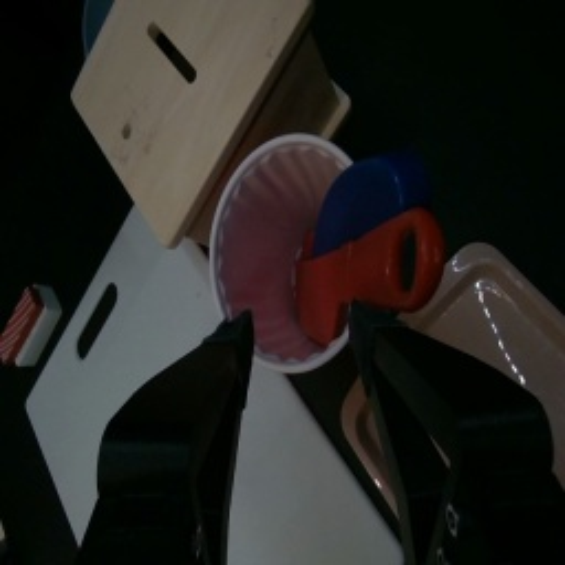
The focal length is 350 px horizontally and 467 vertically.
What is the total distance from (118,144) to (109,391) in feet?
0.659

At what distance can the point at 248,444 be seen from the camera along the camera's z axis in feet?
0.947

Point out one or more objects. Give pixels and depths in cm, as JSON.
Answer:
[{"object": "blue knife", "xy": [380, 195], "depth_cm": 12.4}, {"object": "pink tray", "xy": [506, 332], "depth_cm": 22.9}, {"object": "red knife", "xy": [374, 270], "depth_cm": 12.0}]

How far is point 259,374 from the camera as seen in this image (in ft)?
0.957

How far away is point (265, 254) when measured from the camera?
0.243 m

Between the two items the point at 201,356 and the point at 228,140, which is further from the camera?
the point at 228,140

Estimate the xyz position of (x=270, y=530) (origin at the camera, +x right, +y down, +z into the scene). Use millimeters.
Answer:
(-11, 148, 273)

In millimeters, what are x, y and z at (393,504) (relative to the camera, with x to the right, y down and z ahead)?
(75, 114, 237)

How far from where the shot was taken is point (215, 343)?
0.112m

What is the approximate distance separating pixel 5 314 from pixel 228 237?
396mm

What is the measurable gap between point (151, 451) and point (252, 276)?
160mm

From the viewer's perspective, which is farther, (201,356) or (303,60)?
(303,60)

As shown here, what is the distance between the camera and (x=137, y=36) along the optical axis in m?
0.248

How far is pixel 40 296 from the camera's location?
15.26 inches

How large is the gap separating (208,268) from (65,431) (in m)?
0.219

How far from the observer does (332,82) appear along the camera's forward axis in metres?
0.275

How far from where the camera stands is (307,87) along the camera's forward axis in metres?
0.252
